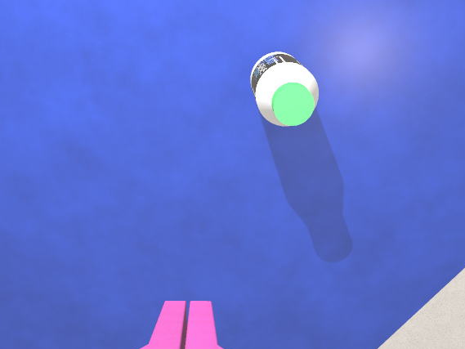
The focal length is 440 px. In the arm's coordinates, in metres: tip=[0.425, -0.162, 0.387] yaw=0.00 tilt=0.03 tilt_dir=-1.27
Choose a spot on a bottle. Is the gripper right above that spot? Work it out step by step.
Bottle: pixel (283, 89)
Going straight down, the gripper lands at: (209, 89)
Error right in the picture: about 0.056 m
Error up in the picture: about 0.022 m
Picture right, in the arm's axes = (cos(yaw), sin(yaw)) = (cos(0.00), sin(0.00)) = (1.000, 0.000)
Picture up, in the arm's axes = (-sin(yaw), cos(yaw)) = (0.000, 1.000)
Move = error right * picture right + error up * picture up = 0.056 * (1.000, 0.000) + 0.022 * (0.000, 1.000) = (0.056, 0.022) m
New position = tip + move = (0.425, -0.162) + (0.056, 0.022) = (0.481, -0.140) m
Distance to move = sqrt(0.056^2 + 0.022^2) = 0.060 m
Lined up (within 0.02 m)? 0.060 >= 0.02, so no
